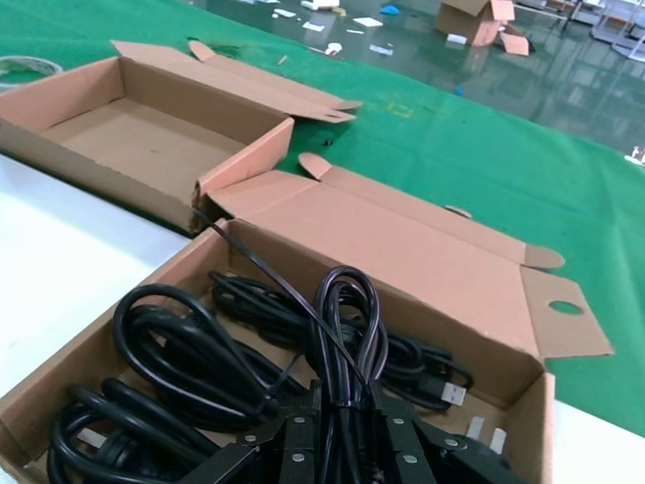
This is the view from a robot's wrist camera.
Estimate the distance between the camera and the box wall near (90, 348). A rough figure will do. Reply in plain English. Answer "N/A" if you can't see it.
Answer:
The depth of the box wall near (90, 348) is 0.2 m.
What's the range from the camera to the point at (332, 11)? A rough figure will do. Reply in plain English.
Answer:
The point at (332, 11) has a depth from the camera of 3.9 m.
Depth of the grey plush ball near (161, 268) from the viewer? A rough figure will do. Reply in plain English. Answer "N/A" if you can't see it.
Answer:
N/A
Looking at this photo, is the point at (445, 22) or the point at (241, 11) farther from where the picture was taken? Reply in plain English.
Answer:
When the point at (445, 22) and the point at (241, 11) are compared by camera distance, the farther is the point at (445, 22).
